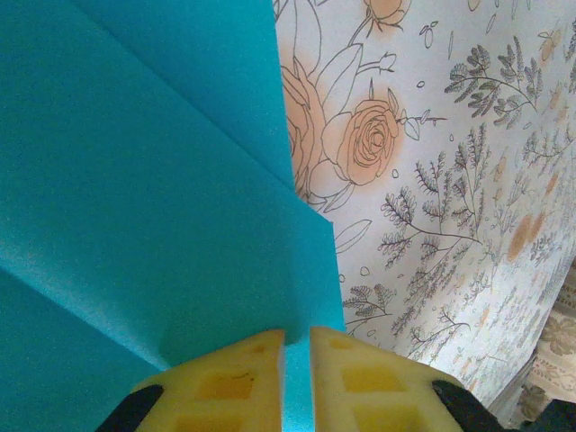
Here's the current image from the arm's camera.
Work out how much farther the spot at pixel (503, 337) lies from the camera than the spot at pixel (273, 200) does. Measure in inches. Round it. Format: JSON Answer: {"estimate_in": 11}
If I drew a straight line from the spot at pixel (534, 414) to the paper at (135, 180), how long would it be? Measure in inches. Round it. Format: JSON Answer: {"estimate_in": 32}
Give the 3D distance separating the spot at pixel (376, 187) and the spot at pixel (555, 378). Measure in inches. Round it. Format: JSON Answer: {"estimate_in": 28}
